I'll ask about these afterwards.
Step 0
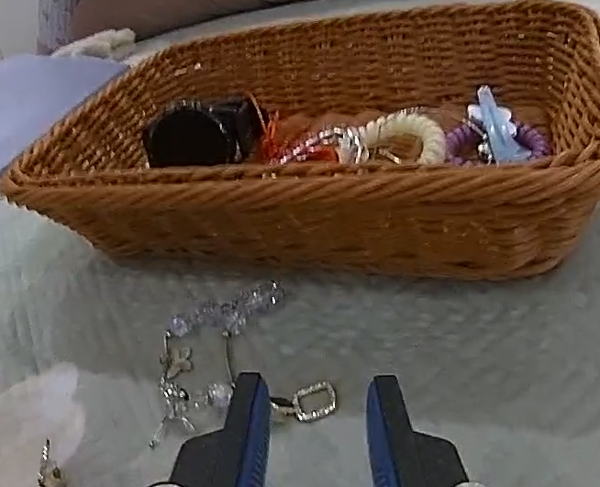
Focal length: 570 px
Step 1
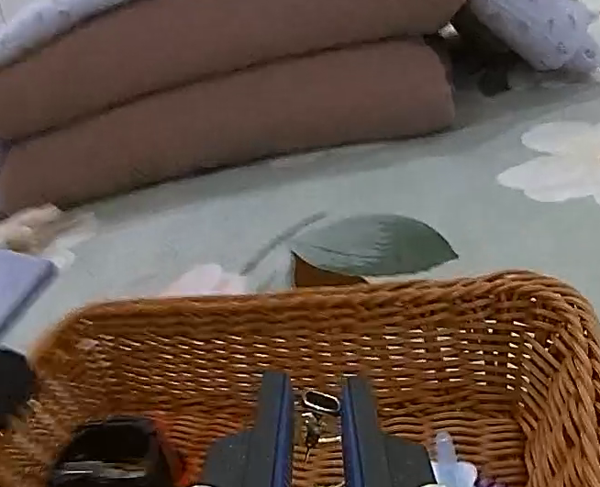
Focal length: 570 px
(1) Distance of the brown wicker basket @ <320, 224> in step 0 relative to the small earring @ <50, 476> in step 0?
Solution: Best guess: 0.142 m.
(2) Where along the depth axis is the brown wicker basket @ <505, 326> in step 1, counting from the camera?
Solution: Roughly 0.234 m from the viewpoint.
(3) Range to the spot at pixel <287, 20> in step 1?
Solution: Its depth is about 0.559 m.
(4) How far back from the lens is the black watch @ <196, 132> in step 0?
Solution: Roughly 0.271 m.
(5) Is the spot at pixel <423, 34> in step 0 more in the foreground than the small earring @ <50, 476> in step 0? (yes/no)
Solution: No
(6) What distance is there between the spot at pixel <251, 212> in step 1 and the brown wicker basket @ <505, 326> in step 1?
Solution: roughly 0.329 m
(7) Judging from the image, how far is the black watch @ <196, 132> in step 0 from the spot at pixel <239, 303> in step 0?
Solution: Just about 0.091 m.
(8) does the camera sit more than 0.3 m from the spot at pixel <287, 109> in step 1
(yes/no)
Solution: Yes
